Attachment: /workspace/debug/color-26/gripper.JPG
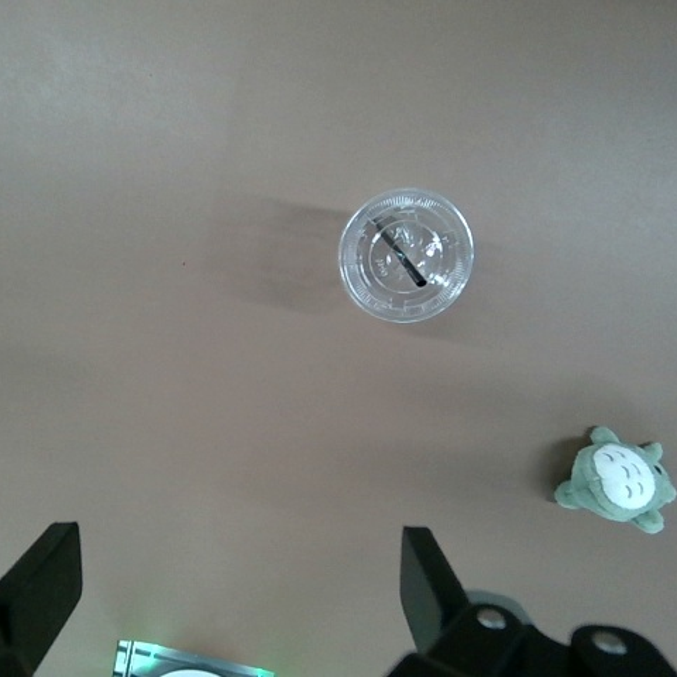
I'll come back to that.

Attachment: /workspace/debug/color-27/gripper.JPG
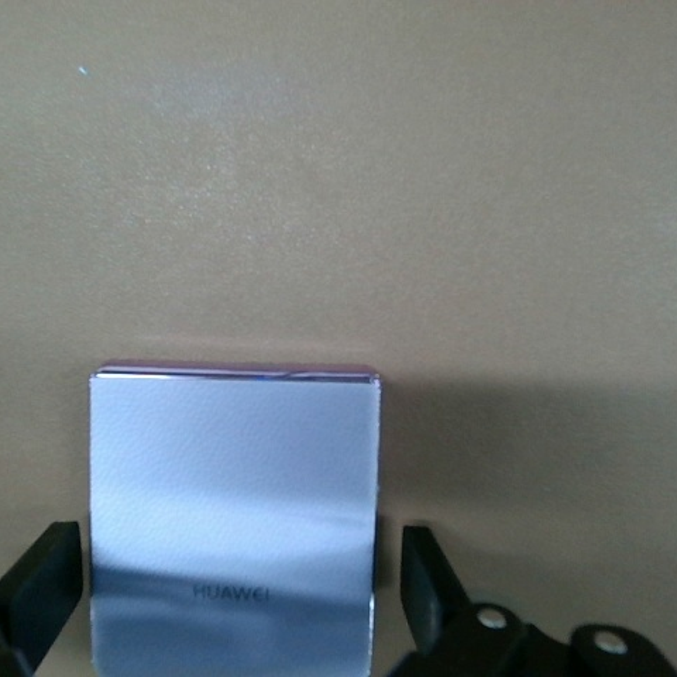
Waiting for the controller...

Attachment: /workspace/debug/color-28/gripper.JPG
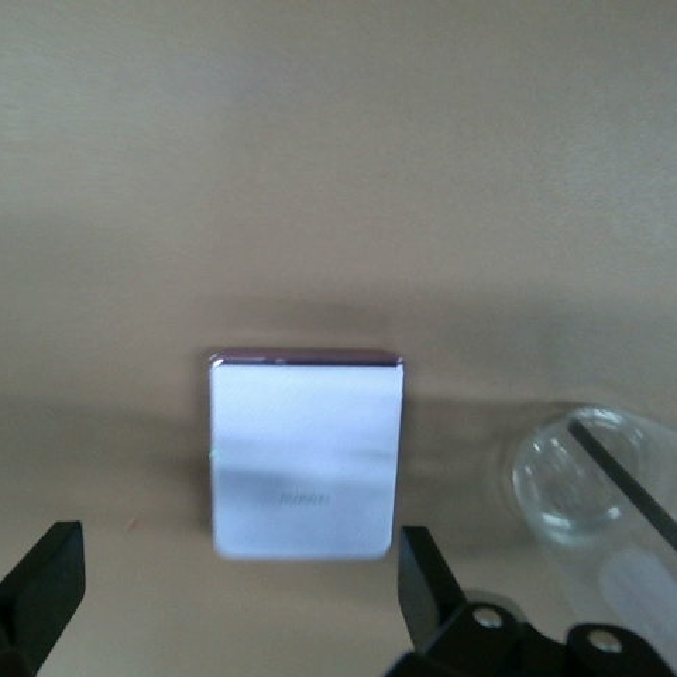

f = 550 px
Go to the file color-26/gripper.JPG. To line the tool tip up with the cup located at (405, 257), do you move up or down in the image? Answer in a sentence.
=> Going by the hand-eye camera, the hand must shift toward the cup located at (405, 257) up.
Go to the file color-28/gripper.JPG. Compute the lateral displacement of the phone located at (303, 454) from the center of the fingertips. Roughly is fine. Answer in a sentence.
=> I need to move sideways to line up with the phone located at (303, 454), and the move is 2 cm to the right.
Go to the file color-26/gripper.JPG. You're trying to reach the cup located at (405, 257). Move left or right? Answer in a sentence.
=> With the gripper as reference, the cup located at (405, 257) sits to the right.
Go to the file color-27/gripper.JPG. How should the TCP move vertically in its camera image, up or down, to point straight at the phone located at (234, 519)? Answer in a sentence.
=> In the wrist camera frame, the gripper points at the phone located at (234, 519) by going up.
